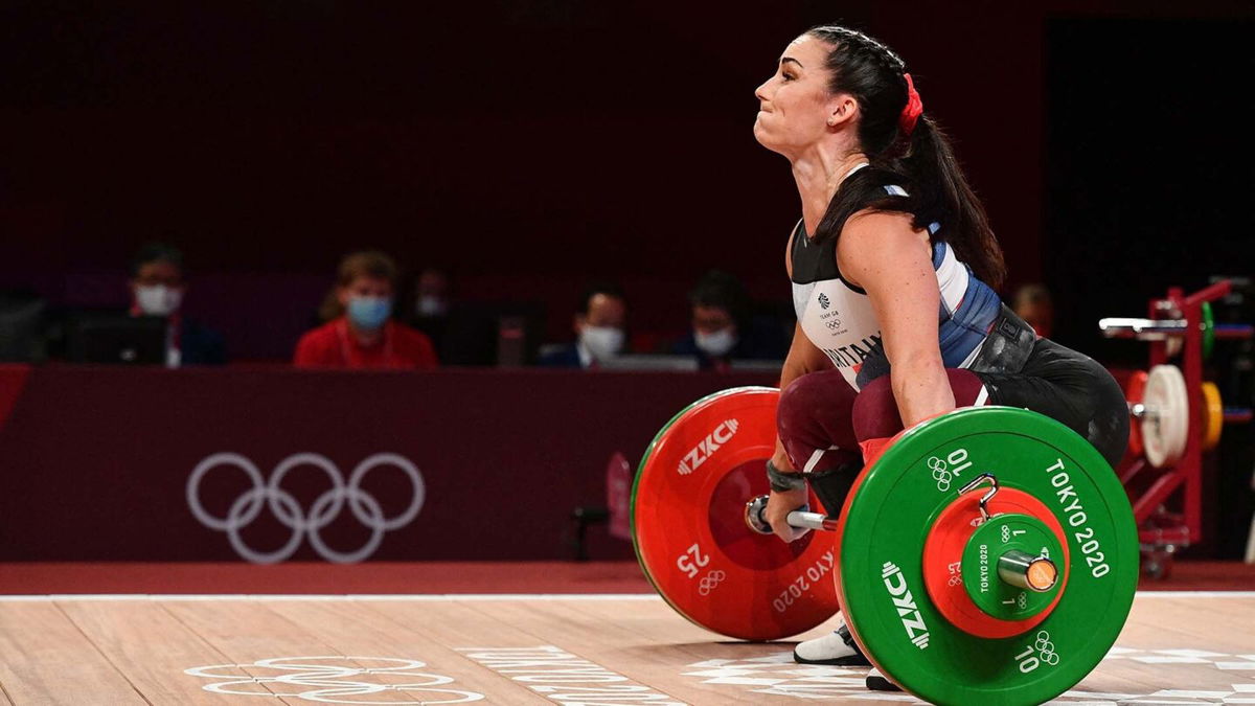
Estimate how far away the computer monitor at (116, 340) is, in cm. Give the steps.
Edges: (65, 337), (167, 338)
Actual span ≈ 34.7 cm
Span in pixels = √((167 - 65)² + (338 - 337)²) = 102 px
Focal length ≈ 3590 px
Distance from the camera = focal length × actual span / span in pixels = 3590 × 34.7 / 102 = 1221.3 cm
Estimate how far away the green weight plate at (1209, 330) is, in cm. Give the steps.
Edges: (1208, 302), (1208, 358)
Actual span ≈ 17.9 cm
Span in pixels = 358 - 302 = 56 px
Distance from the camera = focal length × actual span / span in pixels = 3590 × 17.9 / 56 = 1147.5 cm
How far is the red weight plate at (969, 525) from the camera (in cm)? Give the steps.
Edges: (997, 486), (997, 638)
Actual span ≈ 23.8 cm
Span in pixels = 638 - 486 = 152 px
Distance from the camera = focal length × actual span / span in pixels = 3590 × 23.8 / 152 = 562.1 cm
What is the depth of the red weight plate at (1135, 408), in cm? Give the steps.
Edges: (1137, 370), (1132, 456)
Actual span ≈ 27.5 cm
Span in pixels = √((1137 - 1132)² + (456 - 370)²) = 86 px
Distance from the camera = focal length × actual span / span in pixels = 3590 × 27.5 / 86 = 1148.0 cm
